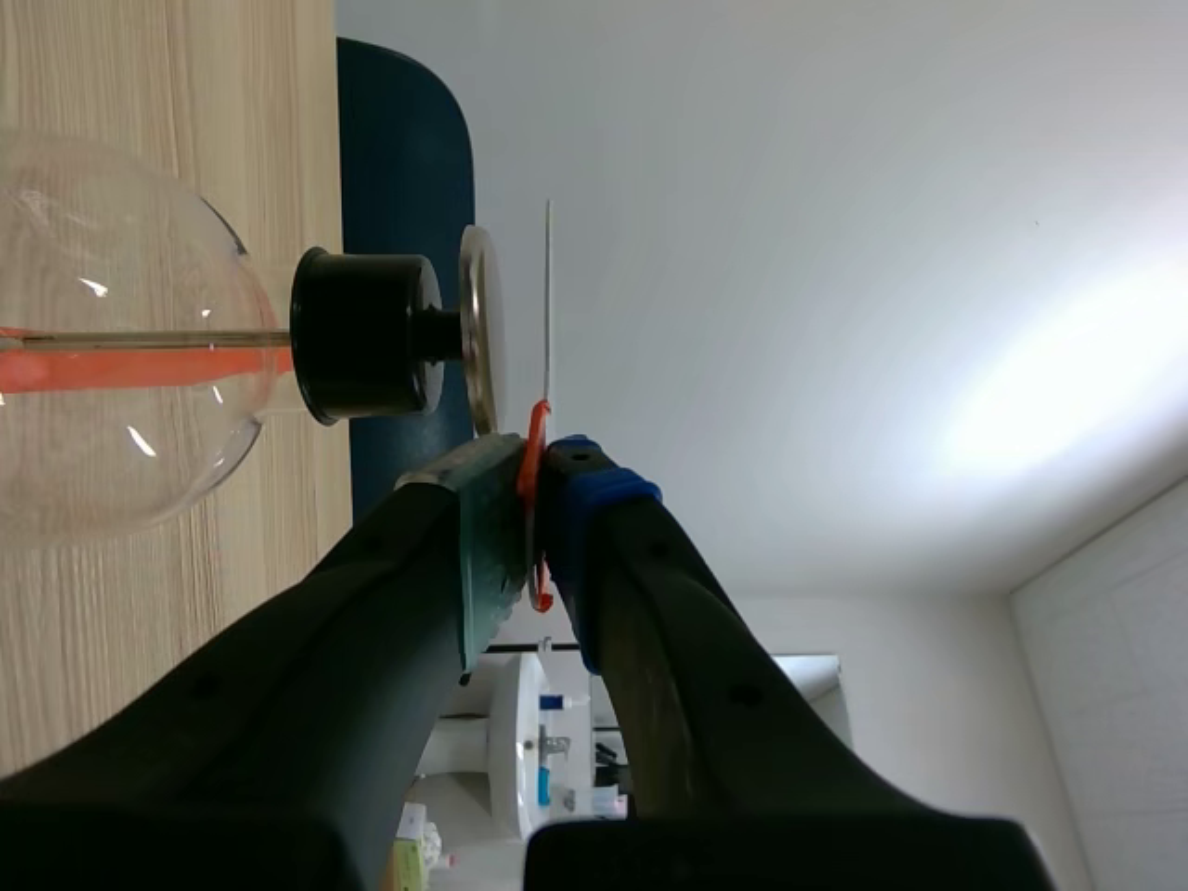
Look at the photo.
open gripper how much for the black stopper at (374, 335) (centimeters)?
My estimate is 3.4 cm.
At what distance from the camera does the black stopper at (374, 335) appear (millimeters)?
I'd say 145 mm.
